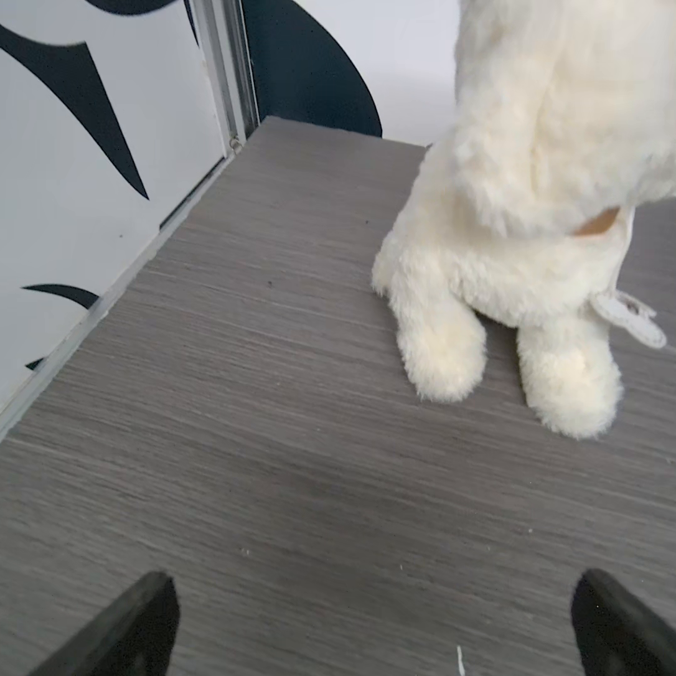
What planar nudge makes the fingers point straight at the white plush dog?
A. left 62 mm; up 94 mm
B. right 62 mm; up 94 mm
C. right 62 mm; down 94 mm
D. left 62 mm; down 94 mm
B
Say the depth of the white plush dog.
A. 101 mm
B. 201 mm
A
